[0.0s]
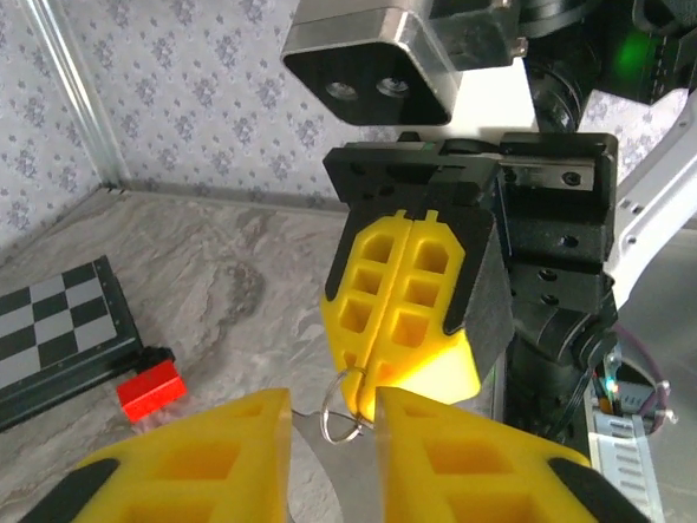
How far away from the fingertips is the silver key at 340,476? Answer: roughly 0.358 m
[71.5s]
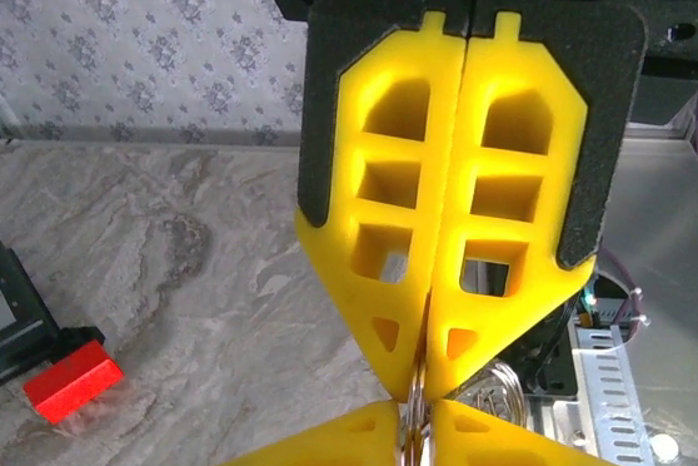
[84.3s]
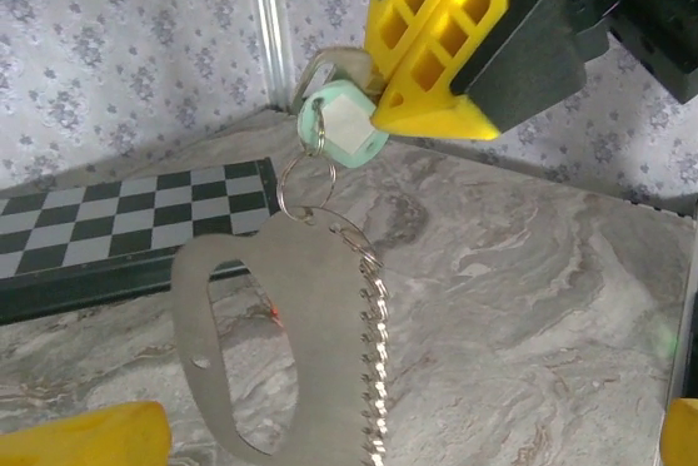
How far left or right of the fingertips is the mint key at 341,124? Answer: left by 0.021 m
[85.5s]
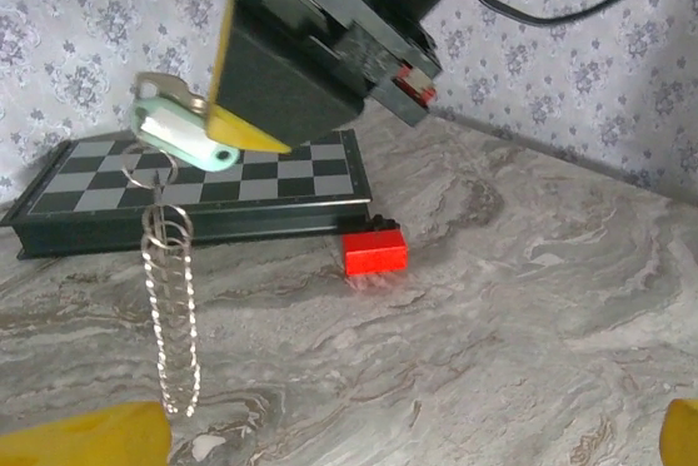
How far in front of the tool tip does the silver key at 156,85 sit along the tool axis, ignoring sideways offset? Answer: roughly 0.131 m
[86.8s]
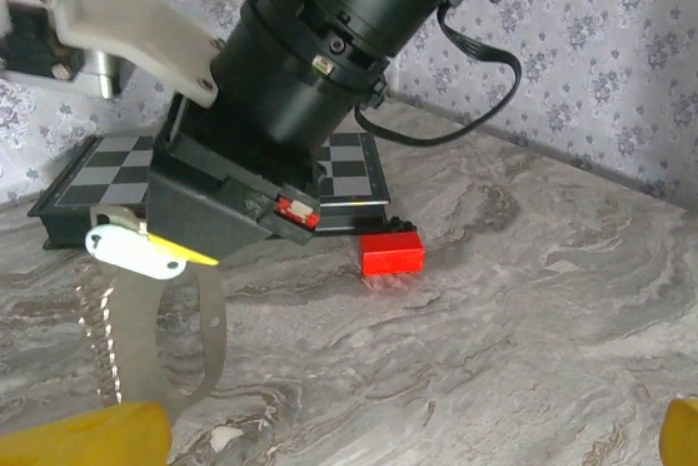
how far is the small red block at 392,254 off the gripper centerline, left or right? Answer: left by 0.019 m
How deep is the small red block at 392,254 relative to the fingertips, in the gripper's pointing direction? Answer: roughly 0.360 m
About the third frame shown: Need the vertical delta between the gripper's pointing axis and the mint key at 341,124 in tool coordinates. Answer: up by 0.042 m
